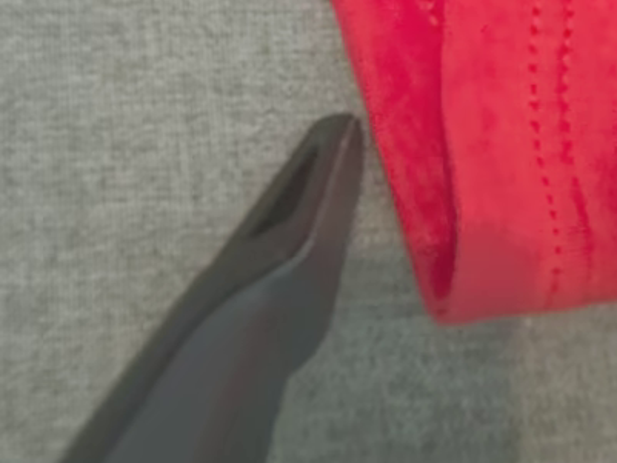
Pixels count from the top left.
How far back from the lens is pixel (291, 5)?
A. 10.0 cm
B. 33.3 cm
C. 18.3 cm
A. 10.0 cm
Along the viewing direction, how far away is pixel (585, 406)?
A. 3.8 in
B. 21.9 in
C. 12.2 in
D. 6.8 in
A. 3.8 in
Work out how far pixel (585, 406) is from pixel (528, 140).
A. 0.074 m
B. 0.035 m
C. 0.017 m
B. 0.035 m
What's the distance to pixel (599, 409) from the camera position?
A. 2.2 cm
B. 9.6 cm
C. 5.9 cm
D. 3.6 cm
B. 9.6 cm
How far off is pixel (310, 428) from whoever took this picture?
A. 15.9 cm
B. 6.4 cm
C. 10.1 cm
C. 10.1 cm
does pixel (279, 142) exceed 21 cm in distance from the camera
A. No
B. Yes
A. No
